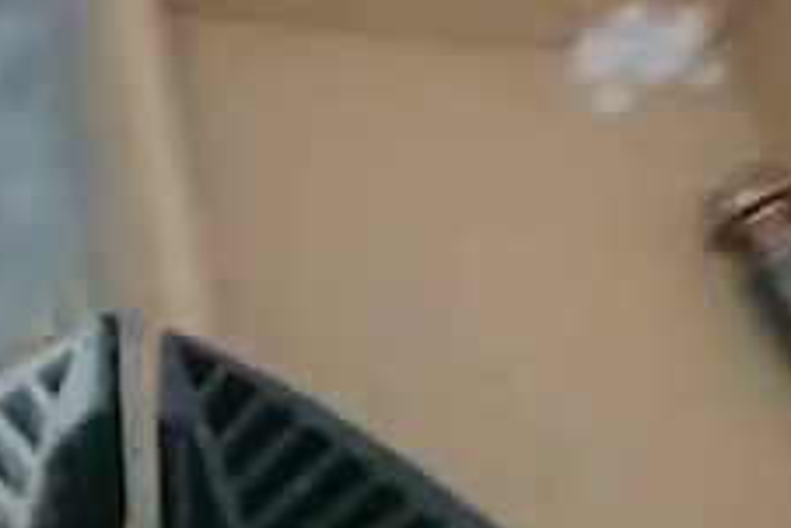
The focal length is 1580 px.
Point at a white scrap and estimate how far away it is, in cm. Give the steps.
Position in the image: (642, 47)
Endpoints: (572, 74), (712, 32)
Apparent size = sqrt((712 - 572)^2 + (74 - 32)^2) = 146 px
Actual size ≈ 3.2 cm
Depth = focal length * actual size / apparent size = 1580 * 3.2 / 146 = 34.6 cm
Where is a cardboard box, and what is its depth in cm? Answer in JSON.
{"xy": [362, 183], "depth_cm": 29.9}
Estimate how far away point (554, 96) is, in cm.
33.0
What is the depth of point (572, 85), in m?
0.333
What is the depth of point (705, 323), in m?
0.296
